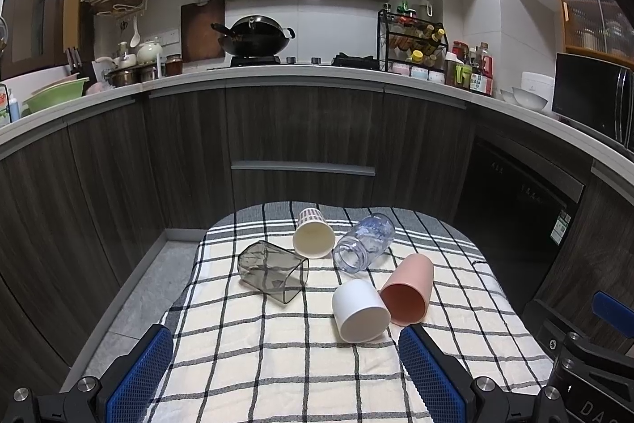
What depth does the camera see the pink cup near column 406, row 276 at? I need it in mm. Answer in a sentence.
The distance from the camera to the pink cup near column 406, row 276 is 353 mm.
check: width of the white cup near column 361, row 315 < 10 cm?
yes
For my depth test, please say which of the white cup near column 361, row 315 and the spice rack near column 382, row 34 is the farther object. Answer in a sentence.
Comparing the white cup near column 361, row 315 with the spice rack near column 382, row 34, the object at greater depth is the spice rack.
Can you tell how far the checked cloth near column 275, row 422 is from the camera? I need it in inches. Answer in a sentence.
The camera is separated from the checked cloth near column 275, row 422 by 10.2 in.
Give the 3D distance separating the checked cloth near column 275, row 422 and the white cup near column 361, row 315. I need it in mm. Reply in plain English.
Straight-line distance, the checked cloth near column 275, row 422 to the white cup near column 361, row 315: 162 mm.
